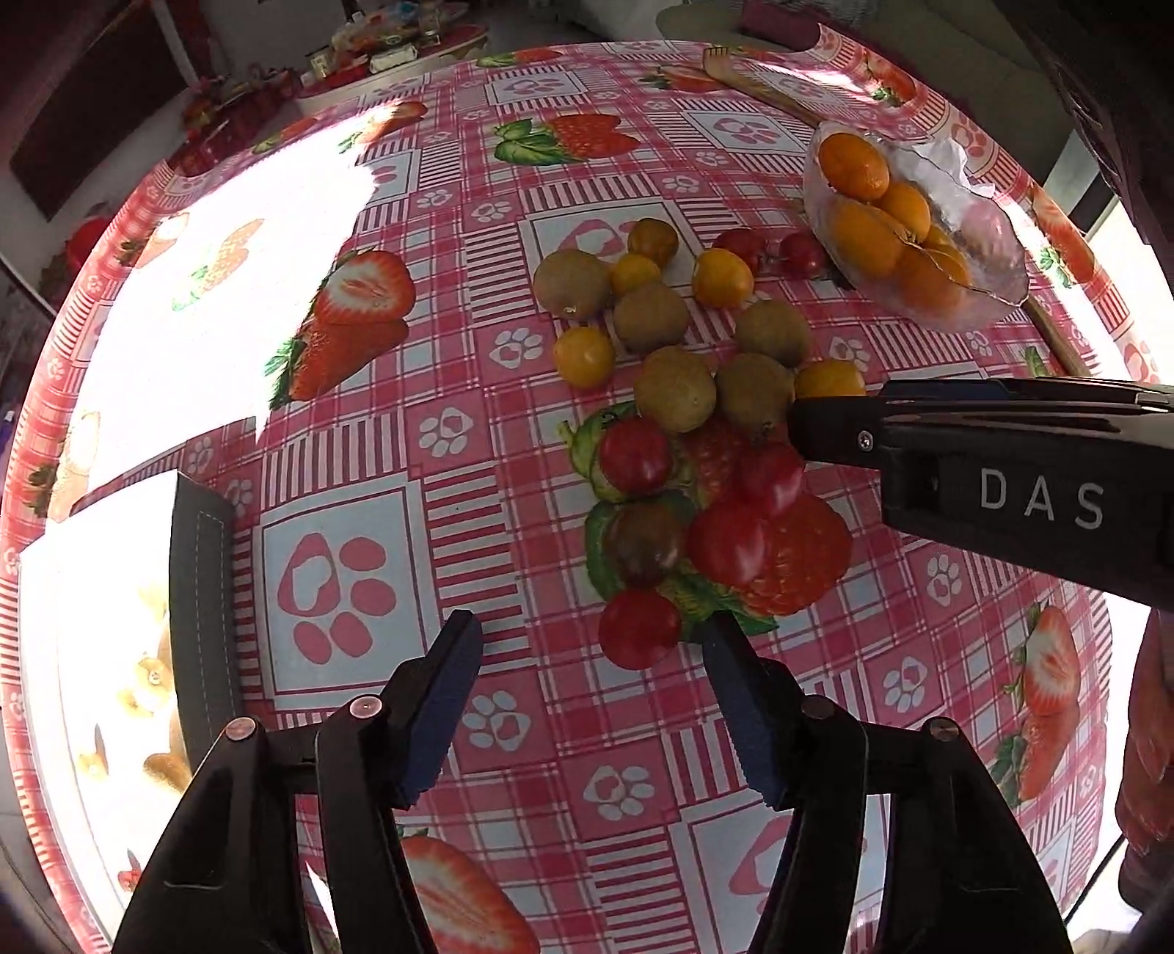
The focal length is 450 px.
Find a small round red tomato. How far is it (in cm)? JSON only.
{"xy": [637, 624], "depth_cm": 10.9}
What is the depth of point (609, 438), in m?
0.126
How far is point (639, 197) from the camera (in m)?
0.185
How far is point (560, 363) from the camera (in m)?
0.139
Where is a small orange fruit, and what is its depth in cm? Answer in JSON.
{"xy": [853, 166], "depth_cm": 13.4}
